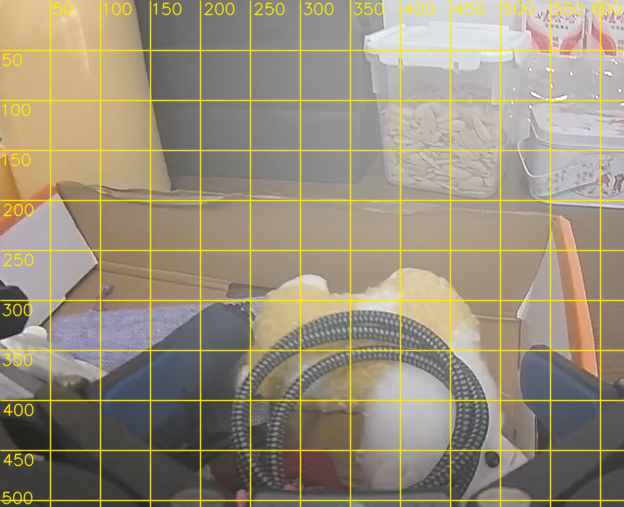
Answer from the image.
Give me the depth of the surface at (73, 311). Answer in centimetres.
32.6 centimeters
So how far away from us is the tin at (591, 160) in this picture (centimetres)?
35.8 centimeters
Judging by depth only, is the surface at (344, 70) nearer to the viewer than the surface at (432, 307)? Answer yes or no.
no
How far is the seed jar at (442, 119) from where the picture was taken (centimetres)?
38.2 centimeters
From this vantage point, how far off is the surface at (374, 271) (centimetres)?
28.6 centimeters
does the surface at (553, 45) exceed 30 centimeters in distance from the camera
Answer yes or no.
yes
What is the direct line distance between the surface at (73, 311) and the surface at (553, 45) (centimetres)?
43.7 centimeters
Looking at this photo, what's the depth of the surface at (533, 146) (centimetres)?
38.2 centimeters
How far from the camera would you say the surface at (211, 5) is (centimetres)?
41.7 centimeters
